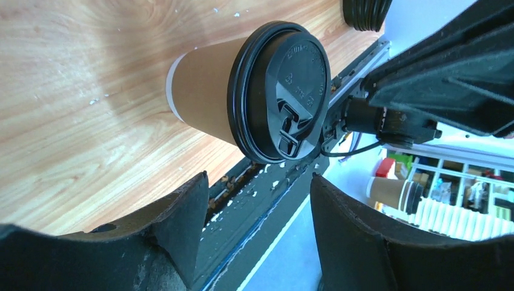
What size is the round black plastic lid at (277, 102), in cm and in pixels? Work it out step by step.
Actual size ≈ 8.2 cm
Edge pixels: (271, 162), (286, 22)
Apparent size = sqrt((286 - 271)^2 + (162 - 22)^2) = 141 px
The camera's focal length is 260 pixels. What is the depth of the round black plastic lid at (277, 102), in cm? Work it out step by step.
Distance from the camera = focal length * actual size / apparent size = 260 * 8.2 / 141 = 15.1 cm
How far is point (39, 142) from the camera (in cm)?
14.7
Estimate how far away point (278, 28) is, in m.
0.148
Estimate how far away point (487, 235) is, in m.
0.663
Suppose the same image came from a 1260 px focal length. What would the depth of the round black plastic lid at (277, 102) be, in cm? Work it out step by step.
Distance from the camera = focal length * actual size / apparent size = 1260 * 8.2 / 141 = 73.3 cm
